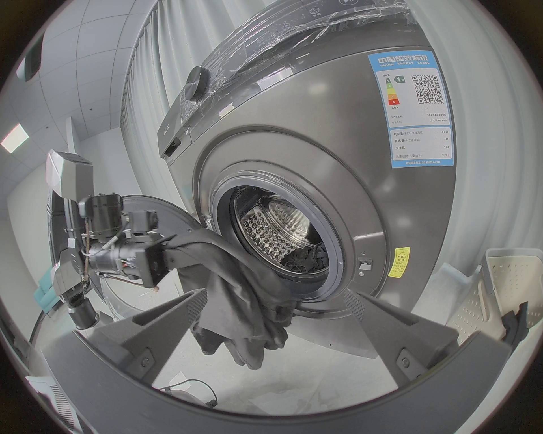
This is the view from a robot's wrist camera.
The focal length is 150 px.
Tell me the distance between the camera and the spot at [393, 120].

Approx. 0.092 metres.

Distance from camera to the spot at [148, 201] minus distance to the spot at [222, 147]: what is it?

Approx. 0.080 metres.

does the spot at [236, 225] sit closer to the lens than the spot at [340, 221] does
(yes/no)

No.

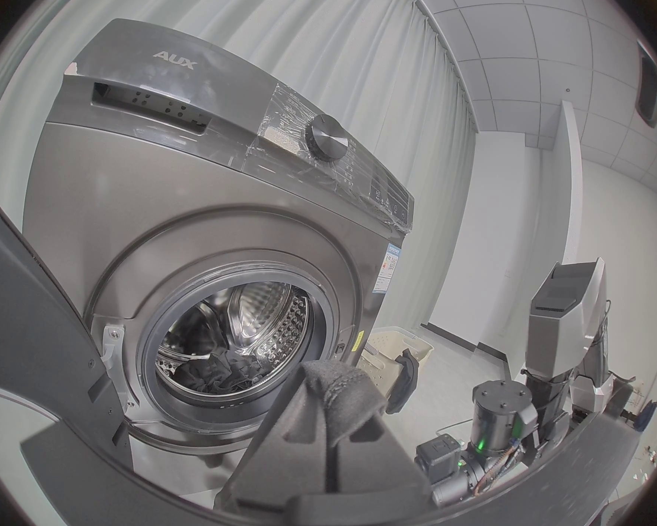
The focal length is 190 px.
Tell me the distance between the camera and the spot at [464, 377].

Approx. 1.245 metres.

Distance from camera to the spot at [370, 219] minus distance to the spot at [218, 219]: what is it?

Approx. 0.140 metres.

does the spot at [340, 152] sit closer to the lens than the spot at [244, 164] does
(yes/no)

No.

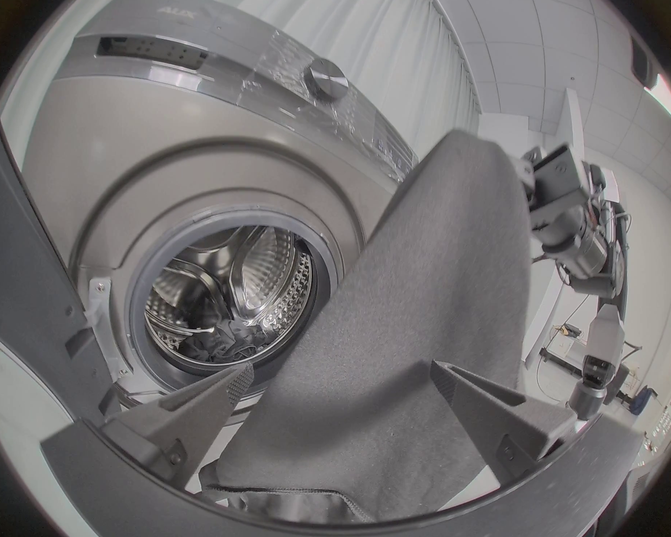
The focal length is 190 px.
Tell me the distance between the camera and the spot at [270, 307].

Approx. 0.576 metres.

Distance from camera to the spot at [395, 172] minus distance to the spot at [272, 199]: what is it?

Approx. 0.101 metres.

does the spot at [188, 339] sit closer to the lens than the spot at [235, 159] does
(yes/no)

No.

